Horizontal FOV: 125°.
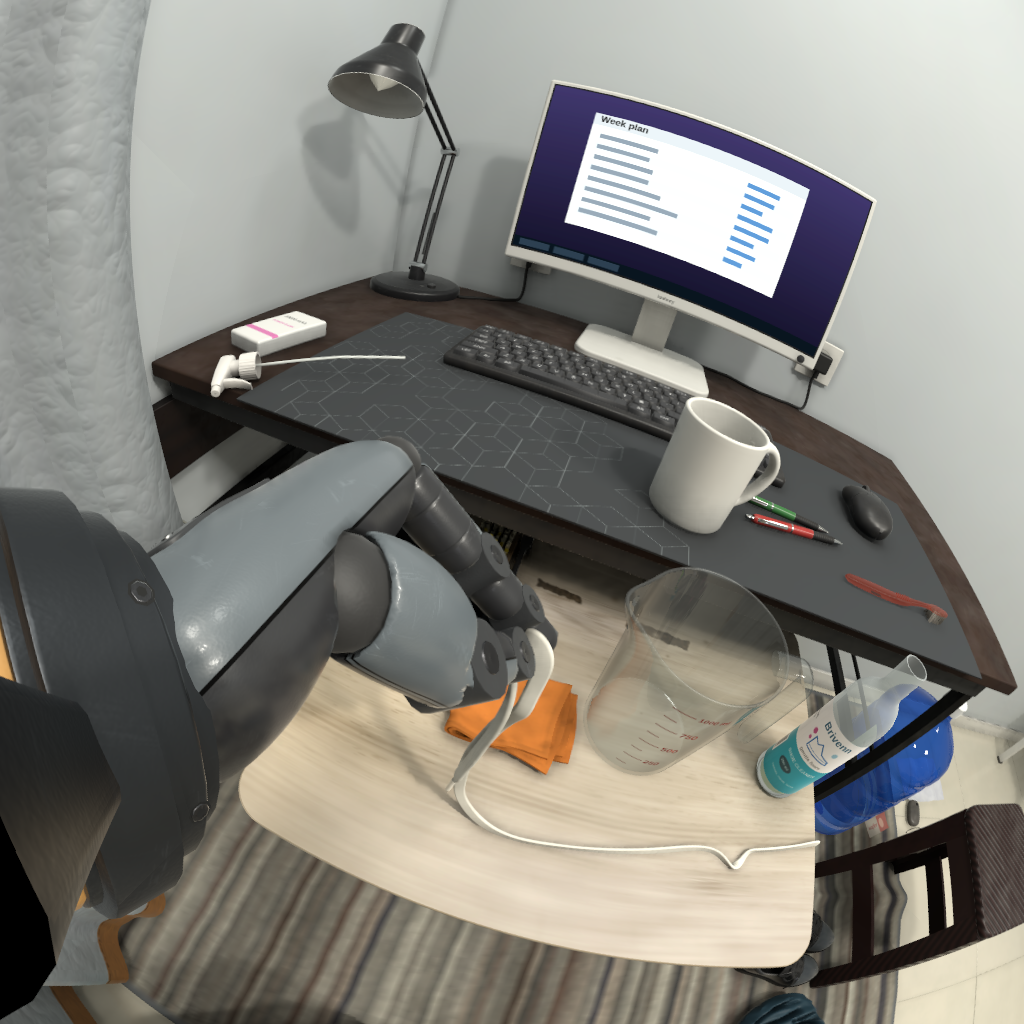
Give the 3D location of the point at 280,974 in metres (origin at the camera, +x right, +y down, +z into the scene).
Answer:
(-0.400, 0.800, 0.454)

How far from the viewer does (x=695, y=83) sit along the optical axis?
21.10 inches

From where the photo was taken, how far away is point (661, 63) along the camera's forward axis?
530 millimetres

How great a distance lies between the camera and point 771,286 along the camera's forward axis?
1.926 feet

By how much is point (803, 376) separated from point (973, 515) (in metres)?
0.640

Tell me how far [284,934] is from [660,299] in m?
1.256

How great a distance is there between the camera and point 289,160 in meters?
0.487

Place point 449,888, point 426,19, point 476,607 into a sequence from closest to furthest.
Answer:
point 476,607
point 449,888
point 426,19

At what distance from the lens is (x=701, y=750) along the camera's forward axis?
36.7cm

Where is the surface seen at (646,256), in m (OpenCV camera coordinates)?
(0.205, -0.390, 0.625)

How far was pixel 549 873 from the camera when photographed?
0.875ft

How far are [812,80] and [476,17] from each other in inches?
25.02

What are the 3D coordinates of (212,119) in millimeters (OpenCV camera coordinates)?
(-352, -461, 332)

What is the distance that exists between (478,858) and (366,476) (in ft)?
0.988

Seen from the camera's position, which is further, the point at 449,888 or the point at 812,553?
the point at 812,553

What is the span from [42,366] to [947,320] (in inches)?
53.04

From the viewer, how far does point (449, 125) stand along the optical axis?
699 millimetres

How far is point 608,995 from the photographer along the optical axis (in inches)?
20.82

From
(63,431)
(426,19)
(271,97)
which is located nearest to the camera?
(63,431)

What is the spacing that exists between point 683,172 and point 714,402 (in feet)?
1.446

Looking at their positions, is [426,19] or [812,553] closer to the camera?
[812,553]

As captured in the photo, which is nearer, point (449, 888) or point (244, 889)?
point (449, 888)

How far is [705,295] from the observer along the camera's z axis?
0.629 meters
